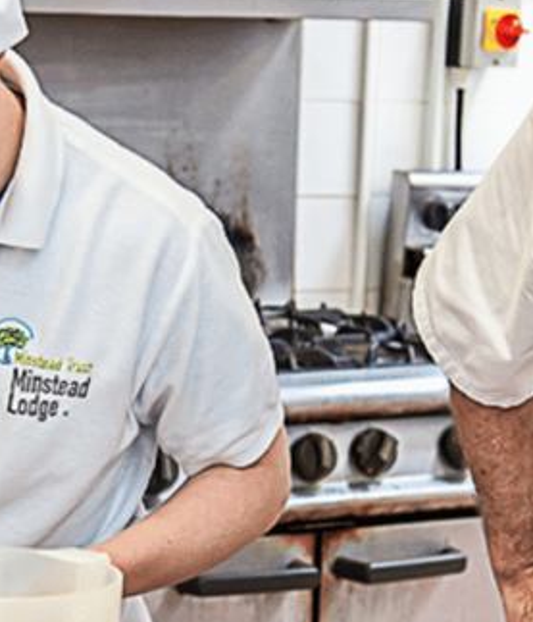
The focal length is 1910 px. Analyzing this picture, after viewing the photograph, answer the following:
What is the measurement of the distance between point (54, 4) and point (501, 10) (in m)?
0.98

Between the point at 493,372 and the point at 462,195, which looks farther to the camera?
the point at 462,195

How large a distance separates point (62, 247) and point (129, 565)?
0.29 meters

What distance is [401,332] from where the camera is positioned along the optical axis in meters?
3.10

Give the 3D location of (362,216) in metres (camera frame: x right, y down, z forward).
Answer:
(0.18, -0.17, 3.53)

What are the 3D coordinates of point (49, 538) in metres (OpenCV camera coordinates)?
(-0.20, 0.21, 1.73)

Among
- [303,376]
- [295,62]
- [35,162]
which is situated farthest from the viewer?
[295,62]

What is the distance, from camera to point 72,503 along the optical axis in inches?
68.0

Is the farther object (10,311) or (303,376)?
(303,376)

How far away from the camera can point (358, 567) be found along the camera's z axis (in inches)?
108

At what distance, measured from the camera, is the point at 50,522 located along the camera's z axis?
1.72 meters

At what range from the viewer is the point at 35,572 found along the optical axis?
132 centimetres

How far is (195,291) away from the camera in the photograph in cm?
174

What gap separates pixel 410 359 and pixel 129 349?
4.32ft

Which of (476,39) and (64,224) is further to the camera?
(476,39)

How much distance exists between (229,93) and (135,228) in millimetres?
1615

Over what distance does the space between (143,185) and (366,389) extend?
1.09 metres

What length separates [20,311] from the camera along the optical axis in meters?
1.70

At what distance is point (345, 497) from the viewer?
2.77m

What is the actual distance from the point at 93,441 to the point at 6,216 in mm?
213

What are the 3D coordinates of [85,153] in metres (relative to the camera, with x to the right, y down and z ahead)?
(-0.16, -0.14, 1.75)

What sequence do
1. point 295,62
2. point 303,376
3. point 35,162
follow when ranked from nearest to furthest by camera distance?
1. point 35,162
2. point 303,376
3. point 295,62

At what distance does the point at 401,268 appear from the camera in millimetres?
3506
